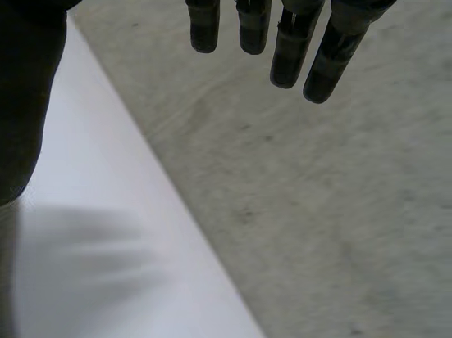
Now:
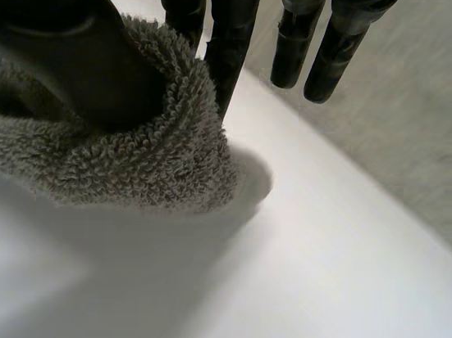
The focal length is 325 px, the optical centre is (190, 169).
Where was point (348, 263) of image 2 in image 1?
out of view
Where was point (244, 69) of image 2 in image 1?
[148, 146]
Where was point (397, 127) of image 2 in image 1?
[306, 275]
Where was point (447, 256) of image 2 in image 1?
out of view
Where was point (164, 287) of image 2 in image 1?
out of view
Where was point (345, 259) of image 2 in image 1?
out of view
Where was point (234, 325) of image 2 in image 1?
out of view
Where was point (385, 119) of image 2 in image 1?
[294, 261]
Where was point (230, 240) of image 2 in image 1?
out of view
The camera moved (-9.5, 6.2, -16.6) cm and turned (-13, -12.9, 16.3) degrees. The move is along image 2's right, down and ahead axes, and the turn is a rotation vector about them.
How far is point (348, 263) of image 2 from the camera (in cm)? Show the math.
In image 1: out of view, so can't triangulate
Depth by eye: about 44.4 cm
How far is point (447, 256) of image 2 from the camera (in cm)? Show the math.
In image 1: out of view, so can't triangulate
Depth by eye: about 54.1 cm
